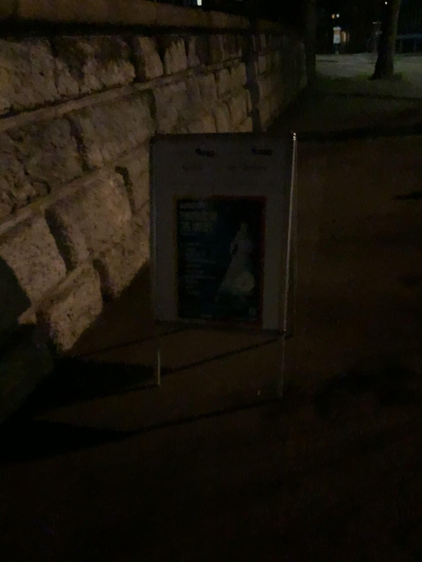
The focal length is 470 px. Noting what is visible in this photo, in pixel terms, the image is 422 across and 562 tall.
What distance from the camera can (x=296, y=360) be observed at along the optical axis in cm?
247

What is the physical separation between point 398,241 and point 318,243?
65 centimetres

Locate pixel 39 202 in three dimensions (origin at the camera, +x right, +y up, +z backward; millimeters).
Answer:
(-881, 377, -2434)

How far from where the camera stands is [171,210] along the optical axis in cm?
215

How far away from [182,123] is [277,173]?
3.12 meters

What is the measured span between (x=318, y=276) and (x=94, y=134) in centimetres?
184

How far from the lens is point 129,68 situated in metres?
3.54

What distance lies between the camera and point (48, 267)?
2.52 m

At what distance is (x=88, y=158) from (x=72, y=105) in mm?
326

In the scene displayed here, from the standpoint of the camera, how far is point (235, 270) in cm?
213

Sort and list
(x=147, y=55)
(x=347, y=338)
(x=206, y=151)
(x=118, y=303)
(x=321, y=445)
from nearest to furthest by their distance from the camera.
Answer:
(x=321, y=445)
(x=206, y=151)
(x=347, y=338)
(x=118, y=303)
(x=147, y=55)

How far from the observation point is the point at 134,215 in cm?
369

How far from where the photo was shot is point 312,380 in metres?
2.31

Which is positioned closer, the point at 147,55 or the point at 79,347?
the point at 79,347

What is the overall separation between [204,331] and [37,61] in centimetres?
167

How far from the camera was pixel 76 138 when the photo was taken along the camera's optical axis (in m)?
2.86

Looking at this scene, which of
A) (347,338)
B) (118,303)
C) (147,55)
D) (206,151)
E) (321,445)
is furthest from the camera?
(147,55)

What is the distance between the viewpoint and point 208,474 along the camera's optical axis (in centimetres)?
180

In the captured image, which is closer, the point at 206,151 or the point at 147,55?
the point at 206,151

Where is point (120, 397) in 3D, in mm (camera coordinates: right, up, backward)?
(-429, -590, -2266)

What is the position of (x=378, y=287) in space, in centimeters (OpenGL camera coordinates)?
(114, -9, -319)

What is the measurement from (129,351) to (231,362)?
1.89 ft
